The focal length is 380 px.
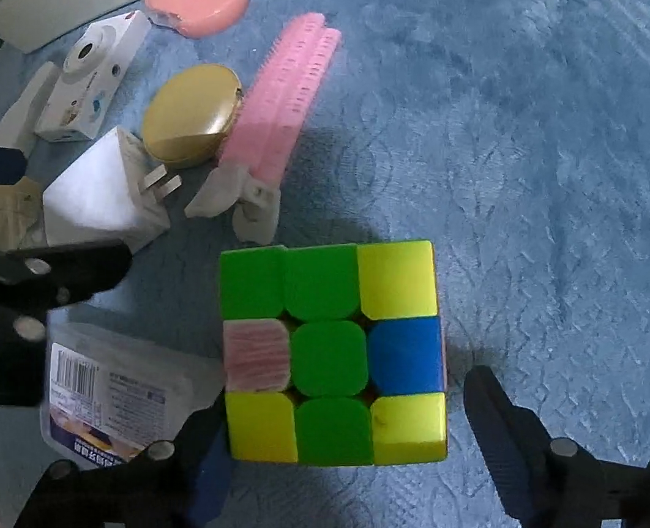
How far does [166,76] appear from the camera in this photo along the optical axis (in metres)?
0.176

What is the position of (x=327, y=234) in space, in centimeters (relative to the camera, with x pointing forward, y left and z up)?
(14.3, -0.1, 1.1)

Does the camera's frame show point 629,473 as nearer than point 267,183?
Yes

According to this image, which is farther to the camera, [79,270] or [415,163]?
[415,163]

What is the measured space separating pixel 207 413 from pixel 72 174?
12.9 cm

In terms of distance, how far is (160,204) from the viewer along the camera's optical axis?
155 mm

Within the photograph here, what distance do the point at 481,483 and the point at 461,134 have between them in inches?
5.43

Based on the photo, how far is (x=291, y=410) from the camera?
87 mm

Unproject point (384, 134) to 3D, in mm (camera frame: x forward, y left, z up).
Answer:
(146, -23, 53)

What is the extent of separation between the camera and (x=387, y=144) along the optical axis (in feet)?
0.475

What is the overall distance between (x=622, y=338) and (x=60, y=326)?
0.236m

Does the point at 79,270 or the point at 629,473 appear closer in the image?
the point at 629,473

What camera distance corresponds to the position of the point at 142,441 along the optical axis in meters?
0.113

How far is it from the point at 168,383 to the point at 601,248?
0.170m

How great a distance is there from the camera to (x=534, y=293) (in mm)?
124

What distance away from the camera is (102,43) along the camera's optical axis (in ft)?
0.559

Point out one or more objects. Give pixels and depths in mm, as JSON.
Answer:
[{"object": "charger", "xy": [101, 198], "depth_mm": 137}]

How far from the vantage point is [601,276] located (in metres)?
0.119
